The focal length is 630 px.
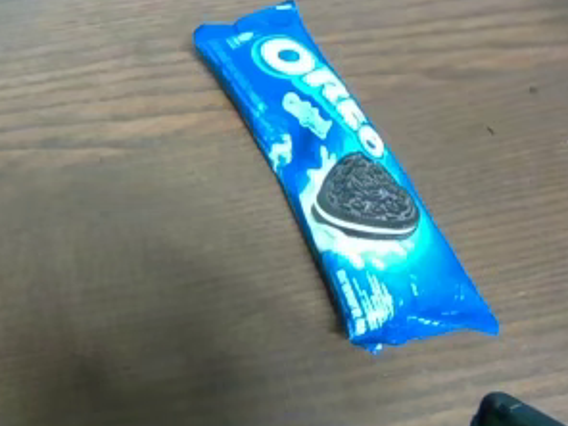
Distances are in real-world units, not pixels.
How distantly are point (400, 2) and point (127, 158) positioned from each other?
0.628 ft

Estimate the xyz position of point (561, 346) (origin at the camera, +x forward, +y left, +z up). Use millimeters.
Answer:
(276, -109, -54)

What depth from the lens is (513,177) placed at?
1.054ft

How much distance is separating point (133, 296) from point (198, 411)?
0.06 metres

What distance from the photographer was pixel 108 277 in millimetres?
272

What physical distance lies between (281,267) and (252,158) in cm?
6.2

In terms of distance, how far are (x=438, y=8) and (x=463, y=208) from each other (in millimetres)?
140

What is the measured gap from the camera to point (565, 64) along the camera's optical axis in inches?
14.41

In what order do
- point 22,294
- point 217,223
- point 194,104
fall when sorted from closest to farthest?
point 22,294
point 217,223
point 194,104

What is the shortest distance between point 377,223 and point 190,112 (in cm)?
12.1

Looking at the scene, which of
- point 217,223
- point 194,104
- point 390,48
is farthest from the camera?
point 390,48

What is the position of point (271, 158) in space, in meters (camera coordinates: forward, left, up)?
(0.304, 0.007, 0.026)

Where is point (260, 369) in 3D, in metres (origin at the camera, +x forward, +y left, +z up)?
(0.257, 0.011, -0.064)

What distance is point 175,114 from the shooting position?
0.33 m

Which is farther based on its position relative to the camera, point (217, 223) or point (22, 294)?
point (217, 223)

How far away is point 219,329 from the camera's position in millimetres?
265

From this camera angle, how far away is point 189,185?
0.30 metres

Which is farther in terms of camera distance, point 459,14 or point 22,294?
point 459,14

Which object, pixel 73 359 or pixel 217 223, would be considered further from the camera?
pixel 217 223

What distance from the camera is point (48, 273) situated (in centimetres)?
27.0

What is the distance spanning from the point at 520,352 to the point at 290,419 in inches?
3.86

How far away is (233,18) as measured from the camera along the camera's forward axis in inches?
14.57

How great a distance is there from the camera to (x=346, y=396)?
255 millimetres
